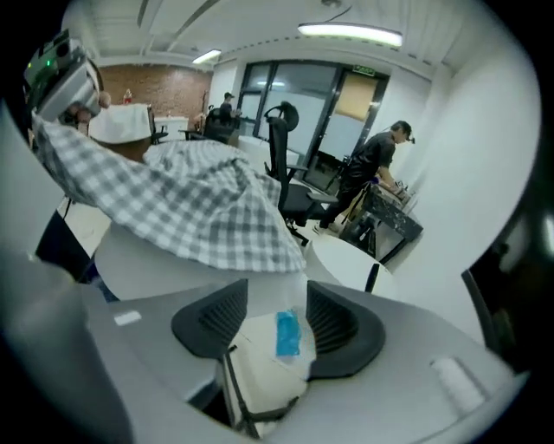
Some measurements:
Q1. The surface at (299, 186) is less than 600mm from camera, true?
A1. no

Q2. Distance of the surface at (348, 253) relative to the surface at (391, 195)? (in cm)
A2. 92.7cm

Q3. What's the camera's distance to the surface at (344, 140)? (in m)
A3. 2.097m

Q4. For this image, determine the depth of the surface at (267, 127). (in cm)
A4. 289.9cm

